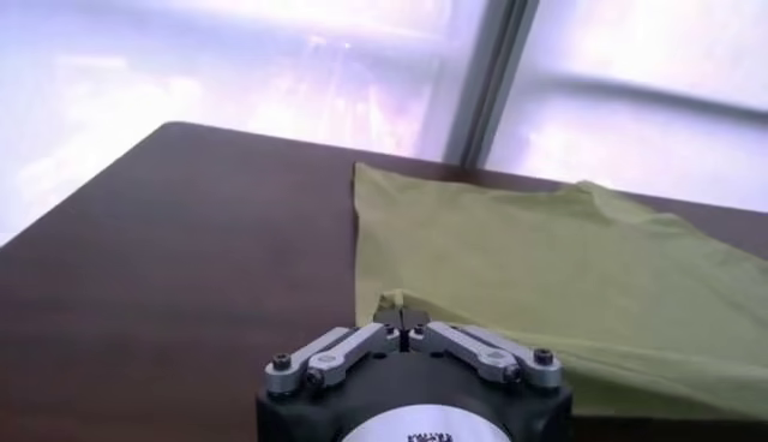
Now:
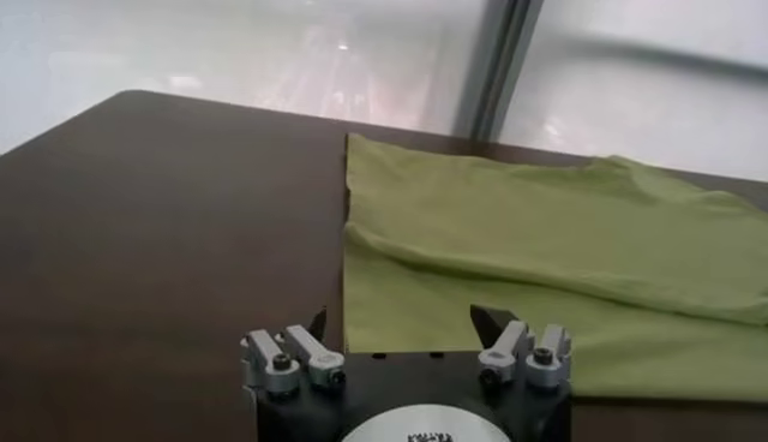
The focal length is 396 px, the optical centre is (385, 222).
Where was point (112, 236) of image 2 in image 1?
[174, 251]
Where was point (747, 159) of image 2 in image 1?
[707, 182]
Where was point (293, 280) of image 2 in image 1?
[314, 287]
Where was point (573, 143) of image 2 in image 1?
[553, 166]
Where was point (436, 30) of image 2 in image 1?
[431, 67]
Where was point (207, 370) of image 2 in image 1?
[256, 351]
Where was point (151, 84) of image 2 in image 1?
[180, 111]
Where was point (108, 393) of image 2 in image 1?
[190, 365]
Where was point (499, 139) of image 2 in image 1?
[485, 165]
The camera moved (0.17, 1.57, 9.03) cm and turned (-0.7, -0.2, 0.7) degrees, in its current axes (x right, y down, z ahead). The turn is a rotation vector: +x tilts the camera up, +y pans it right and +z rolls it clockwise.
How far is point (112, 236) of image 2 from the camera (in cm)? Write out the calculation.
Match in image 1: (174, 251)
Lens distortion: small
Corrected for the turn = (174, 251) rotated by (0.7, 0.2, -0.7) degrees = (176, 249)
Parallax in x = 176 - 112 = 64 px
Pixels from centre = 176 - 385 = -209 px
Depth = (focal length * move right - pixels from centre * move ahead) / parallax = (396 * 0.17 - (-209) * 9.03) / 64 = (67.32 - (-1887.27)) / 64 = 1954.59 / 64 = 30.5 cm
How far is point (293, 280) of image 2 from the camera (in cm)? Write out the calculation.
Match in image 1: (314, 287)
Lens distortion: small
Corrected for the turn = (314, 287) rotated by (0.7, 0.2, -0.7) degrees = (316, 283)
Parallax in x = 316 - 293 = 23 px
Pixels from centre = 316 - 385 = -69 px
Depth = (focal length * move right - pixels from centre * move ahead) / parallax = (396 * 0.17 - (-69) * 9.03) / 23 = (67.32 - (-623.07)) / 23 = 690.39 / 23 = 30.0 cm
